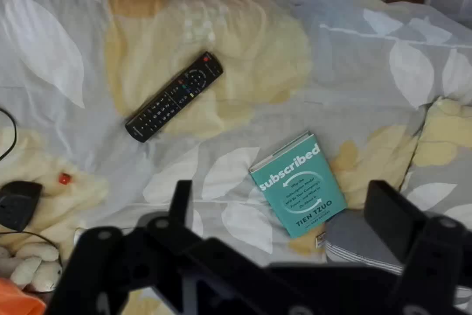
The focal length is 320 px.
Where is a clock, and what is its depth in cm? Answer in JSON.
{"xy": [17, 205], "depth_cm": 59.9}
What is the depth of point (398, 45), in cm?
68.0
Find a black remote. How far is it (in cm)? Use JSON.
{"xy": [174, 97], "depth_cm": 59.6}
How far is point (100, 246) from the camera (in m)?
0.102
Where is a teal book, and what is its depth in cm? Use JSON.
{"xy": [300, 188], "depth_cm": 75.9}
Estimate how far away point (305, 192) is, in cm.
76.7
